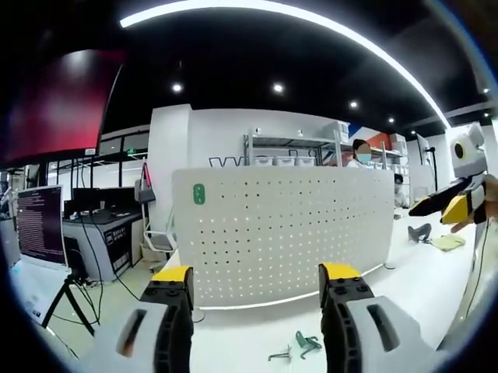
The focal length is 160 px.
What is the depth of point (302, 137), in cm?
237.0
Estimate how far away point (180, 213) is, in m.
0.337
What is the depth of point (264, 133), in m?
2.886
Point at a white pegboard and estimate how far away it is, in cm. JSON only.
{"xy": [268, 223], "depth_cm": 36.9}
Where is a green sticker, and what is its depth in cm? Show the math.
Position in the image: (199, 190)
Opposite edges: (199, 183), (199, 204)
Apparent span = 204 - 183 = 21 px
Real span: about 4.6 cm
Depth = focal length * real span / apparent span = 160 * 4.6 / 21 = 35.0 cm
